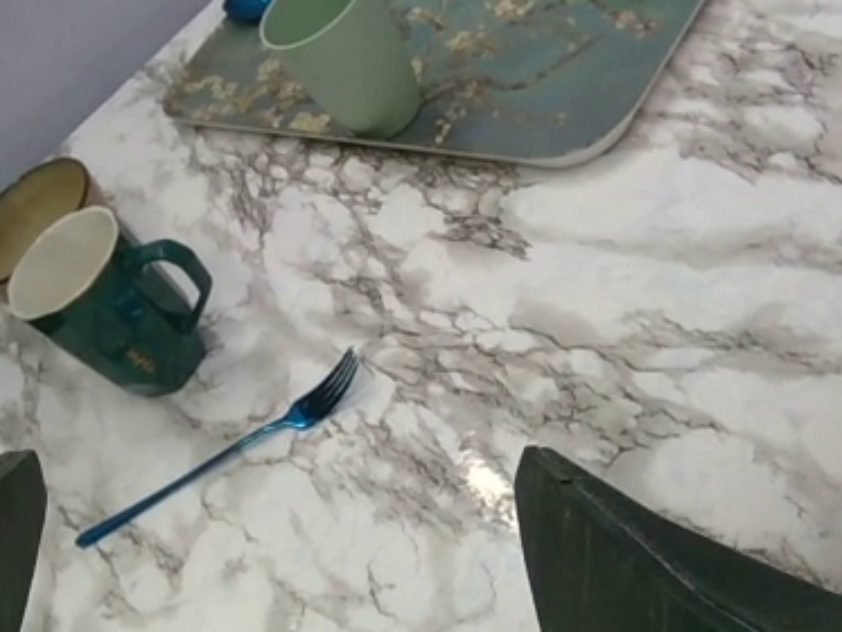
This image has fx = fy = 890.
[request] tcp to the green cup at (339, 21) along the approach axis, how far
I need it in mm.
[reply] 411 mm.
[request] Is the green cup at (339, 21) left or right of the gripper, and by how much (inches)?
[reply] Right 1.0 in.
